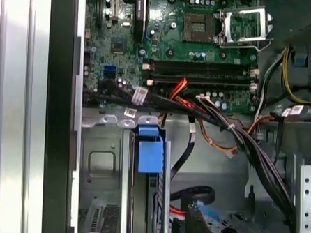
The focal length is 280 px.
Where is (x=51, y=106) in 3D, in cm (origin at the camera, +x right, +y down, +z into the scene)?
(-8.0, -0.8, 20.9)

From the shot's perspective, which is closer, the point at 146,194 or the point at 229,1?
the point at 146,194

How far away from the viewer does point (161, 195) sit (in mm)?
244

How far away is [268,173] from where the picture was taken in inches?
11.50

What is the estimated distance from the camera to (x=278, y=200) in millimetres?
283

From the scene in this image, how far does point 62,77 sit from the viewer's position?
21.1 centimetres

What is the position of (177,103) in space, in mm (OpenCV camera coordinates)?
(24, -15, 309)

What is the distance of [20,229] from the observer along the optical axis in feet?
1.217

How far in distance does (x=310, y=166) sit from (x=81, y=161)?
26.9 centimetres

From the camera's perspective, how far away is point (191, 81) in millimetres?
376

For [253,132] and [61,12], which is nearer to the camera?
[61,12]

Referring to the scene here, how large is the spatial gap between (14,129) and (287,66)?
40.2 cm

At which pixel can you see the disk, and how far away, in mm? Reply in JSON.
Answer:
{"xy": [148, 148], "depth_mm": 236}

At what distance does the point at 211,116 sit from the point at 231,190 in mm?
139

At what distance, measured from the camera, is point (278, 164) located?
36.7 centimetres

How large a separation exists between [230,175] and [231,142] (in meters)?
0.048

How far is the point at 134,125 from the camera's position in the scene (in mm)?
235

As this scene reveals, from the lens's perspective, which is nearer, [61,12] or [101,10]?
[61,12]
